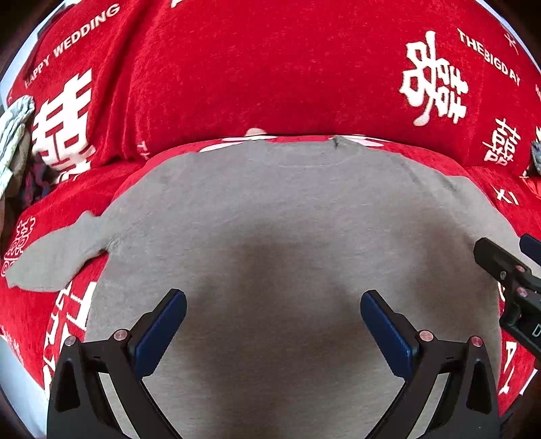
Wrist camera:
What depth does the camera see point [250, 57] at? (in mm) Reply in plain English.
From the lens, point [250, 57] is about 228 mm away.
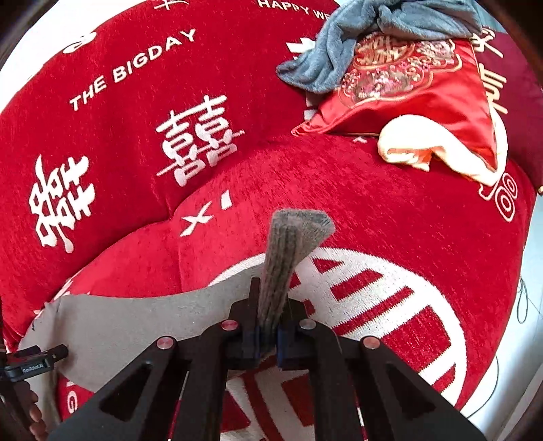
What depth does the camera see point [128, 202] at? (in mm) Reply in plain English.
From the lens, point [128, 202] is about 337 mm away.
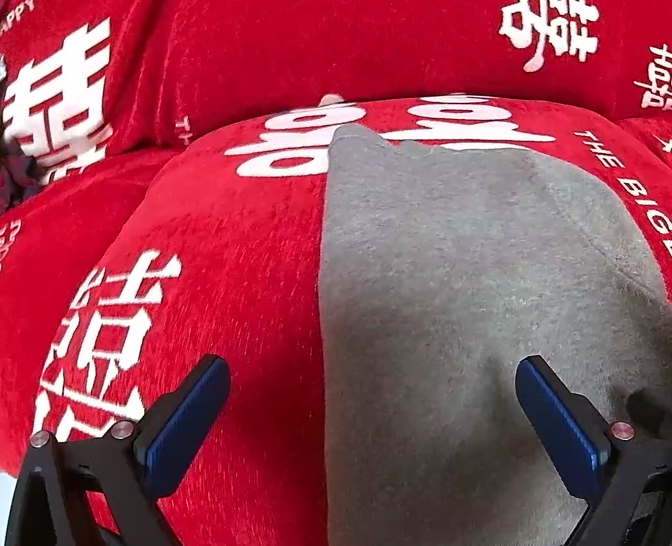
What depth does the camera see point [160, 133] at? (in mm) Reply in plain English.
From the lens, point [160, 133] is about 484 mm away.
